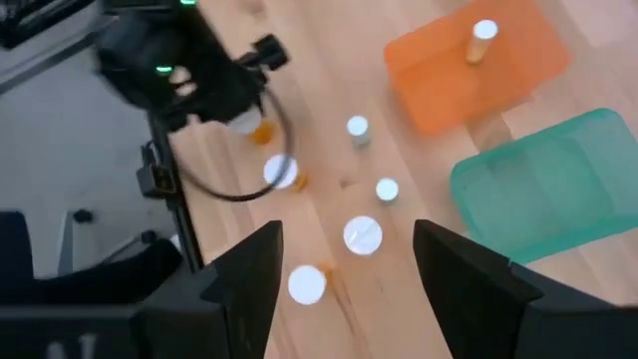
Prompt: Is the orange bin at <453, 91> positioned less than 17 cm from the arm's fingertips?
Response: No.

